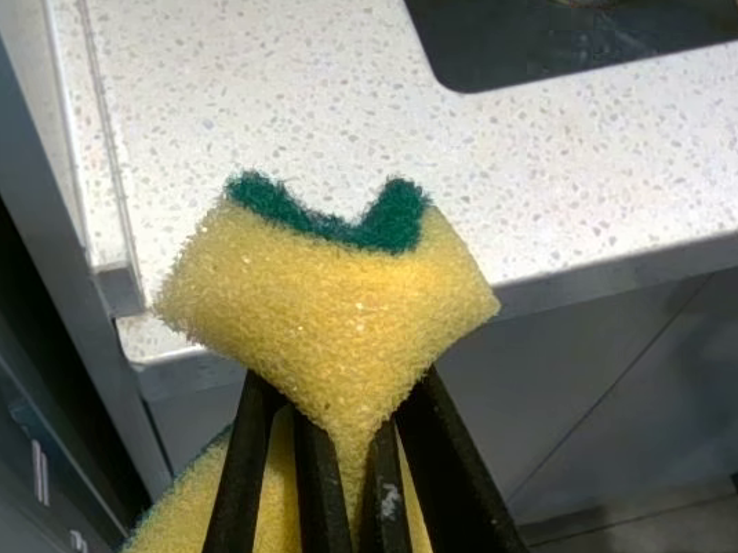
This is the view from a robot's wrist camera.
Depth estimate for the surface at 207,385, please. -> Depth: 41.4 centimeters.
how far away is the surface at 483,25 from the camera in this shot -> It's 75.6 centimeters away.
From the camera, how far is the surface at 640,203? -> About 40.6 centimeters from the camera.
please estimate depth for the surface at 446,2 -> Around 76.6 centimeters.
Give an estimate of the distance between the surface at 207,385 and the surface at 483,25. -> About 45.6 centimeters, straight-line.
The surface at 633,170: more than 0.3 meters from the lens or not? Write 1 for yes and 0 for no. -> 1
